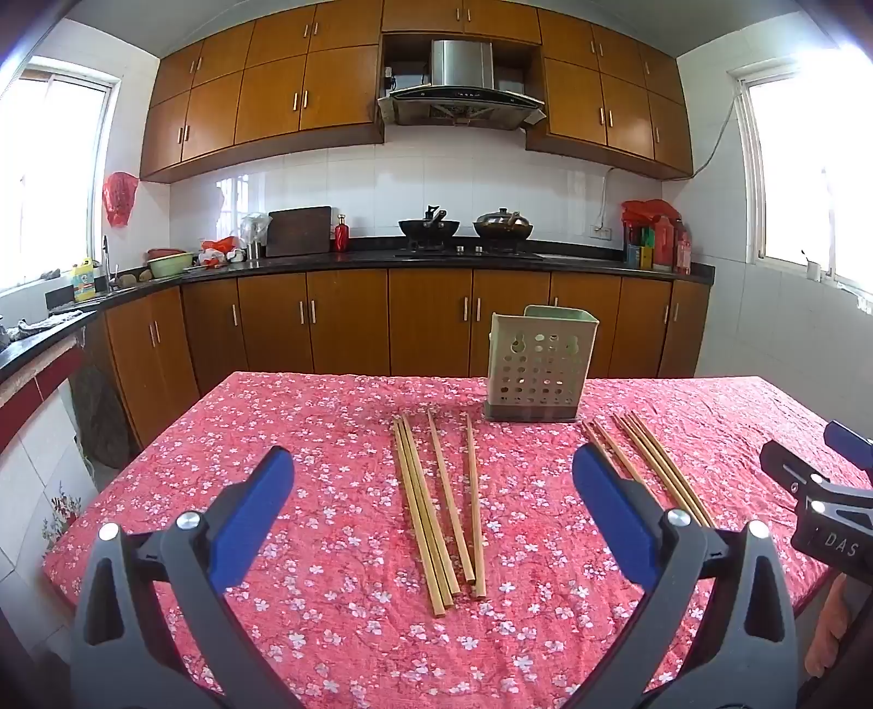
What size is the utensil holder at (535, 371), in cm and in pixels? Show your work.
Physical span: about 15.7 cm
Edge pixels: (536, 421), (546, 306)
Apparent span = sqrt((546 - 536)^2 + (421 - 306)^2) = 115 px
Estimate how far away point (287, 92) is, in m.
1.28
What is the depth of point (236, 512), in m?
0.07
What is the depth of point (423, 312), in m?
1.55
